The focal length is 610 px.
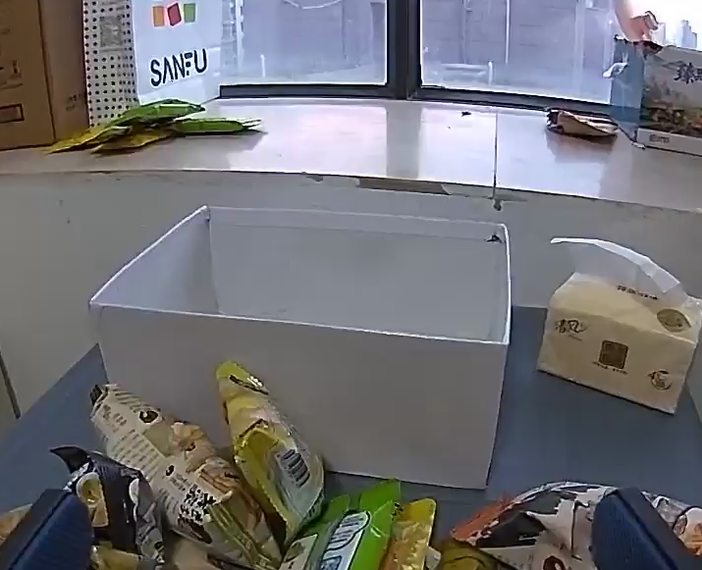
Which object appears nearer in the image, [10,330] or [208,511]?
[208,511]

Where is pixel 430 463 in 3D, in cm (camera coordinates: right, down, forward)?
(5.4, 12.0, 39.3)

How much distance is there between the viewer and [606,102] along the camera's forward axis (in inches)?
41.50

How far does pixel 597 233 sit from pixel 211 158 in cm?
45.2

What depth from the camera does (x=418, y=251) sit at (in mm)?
544

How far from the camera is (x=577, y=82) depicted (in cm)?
105.5

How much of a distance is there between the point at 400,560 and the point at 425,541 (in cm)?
2.2

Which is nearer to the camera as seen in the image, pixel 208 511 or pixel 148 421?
pixel 208 511

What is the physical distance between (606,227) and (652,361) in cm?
18.0

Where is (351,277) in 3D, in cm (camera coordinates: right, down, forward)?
(0.0, -0.7, 56.7)

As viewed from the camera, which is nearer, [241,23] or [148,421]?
[148,421]

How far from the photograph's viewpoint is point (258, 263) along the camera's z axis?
1.915 ft

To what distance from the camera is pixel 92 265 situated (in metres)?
0.76

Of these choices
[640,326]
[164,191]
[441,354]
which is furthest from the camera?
[164,191]

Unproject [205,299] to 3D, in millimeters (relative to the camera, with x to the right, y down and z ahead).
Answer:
(-144, 14, 587)

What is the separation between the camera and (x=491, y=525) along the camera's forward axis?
318 mm

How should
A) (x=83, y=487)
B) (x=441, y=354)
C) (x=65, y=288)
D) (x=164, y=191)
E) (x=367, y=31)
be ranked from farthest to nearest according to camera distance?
(x=367, y=31) > (x=65, y=288) > (x=164, y=191) > (x=441, y=354) > (x=83, y=487)

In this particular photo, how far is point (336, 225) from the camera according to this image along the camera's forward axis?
55.2cm

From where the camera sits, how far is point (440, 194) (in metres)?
0.62

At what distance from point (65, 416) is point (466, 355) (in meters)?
0.34

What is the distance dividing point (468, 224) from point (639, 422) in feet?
0.74

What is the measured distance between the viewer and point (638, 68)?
2.591 feet

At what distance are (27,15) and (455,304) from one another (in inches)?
30.11
